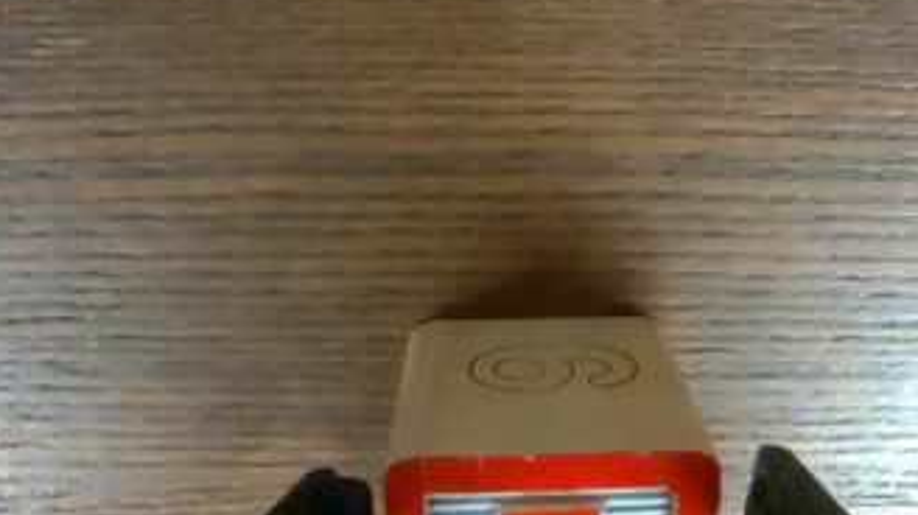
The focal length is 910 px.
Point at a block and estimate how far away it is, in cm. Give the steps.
Location: (552, 457)
Edges: (387, 508), (715, 508)
Size in pixels = 715 − 387 = 328 px
True size ≈ 3.0 cm
Distance = focal length × true size ÷ size in pixels = 910 × 3.0 ÷ 328 = 8.3 cm
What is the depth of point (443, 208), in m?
0.106
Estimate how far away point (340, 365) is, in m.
0.110
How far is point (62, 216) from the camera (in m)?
0.104
